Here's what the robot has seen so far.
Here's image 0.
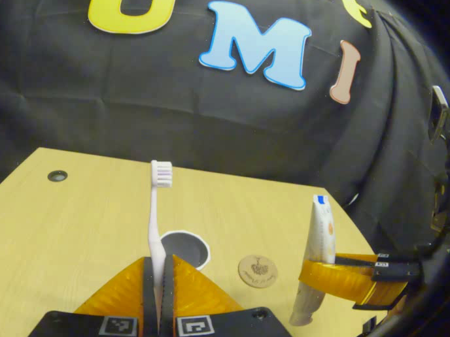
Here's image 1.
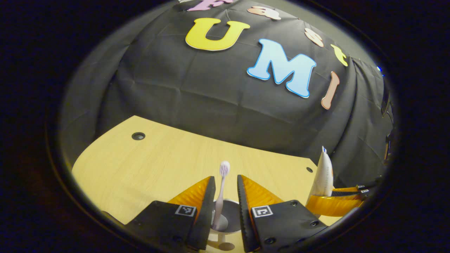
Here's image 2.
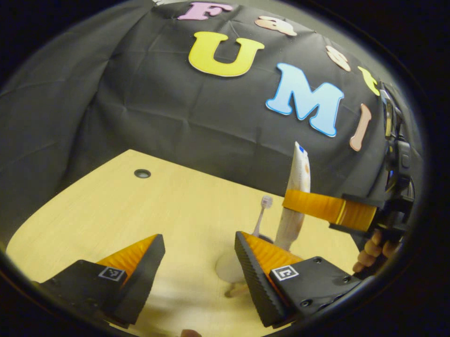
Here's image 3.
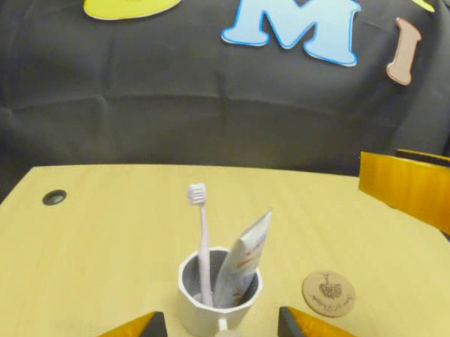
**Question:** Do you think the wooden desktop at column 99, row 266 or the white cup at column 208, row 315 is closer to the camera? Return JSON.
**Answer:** {"result": "white cup"}

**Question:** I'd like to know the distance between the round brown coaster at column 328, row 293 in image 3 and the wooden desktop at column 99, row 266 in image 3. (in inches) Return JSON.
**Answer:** {"result_in": 13.7}

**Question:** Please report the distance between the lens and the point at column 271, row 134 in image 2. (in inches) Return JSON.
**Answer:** {"result_in": 25.8}

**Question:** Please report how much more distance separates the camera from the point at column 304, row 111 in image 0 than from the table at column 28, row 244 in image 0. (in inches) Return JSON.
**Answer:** {"result_in": 23.1}

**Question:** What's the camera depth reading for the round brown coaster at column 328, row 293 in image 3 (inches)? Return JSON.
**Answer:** {"result_in": 11.3}

